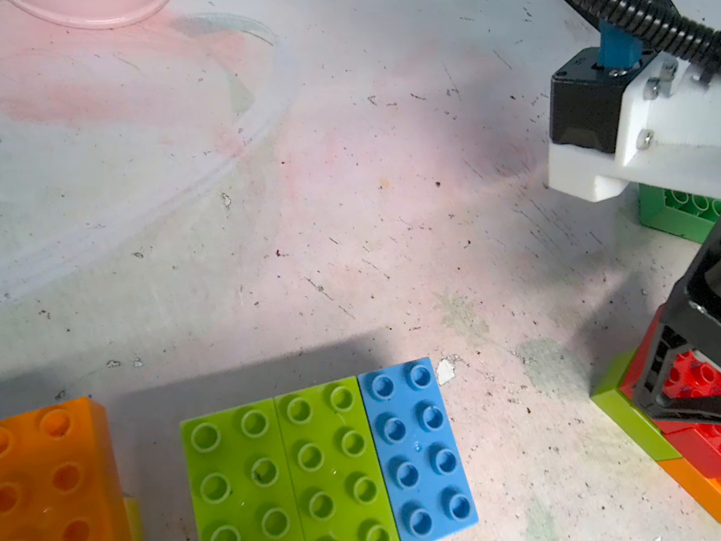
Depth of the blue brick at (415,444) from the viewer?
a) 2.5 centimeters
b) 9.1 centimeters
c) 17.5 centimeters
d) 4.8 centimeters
c) 17.5 centimeters
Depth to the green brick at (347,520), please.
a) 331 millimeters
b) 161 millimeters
b) 161 millimeters
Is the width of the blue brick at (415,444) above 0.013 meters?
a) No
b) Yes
b) Yes
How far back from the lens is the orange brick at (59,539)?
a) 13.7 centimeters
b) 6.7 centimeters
a) 13.7 centimeters
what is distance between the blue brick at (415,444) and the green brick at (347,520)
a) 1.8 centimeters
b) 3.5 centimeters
b) 3.5 centimeters
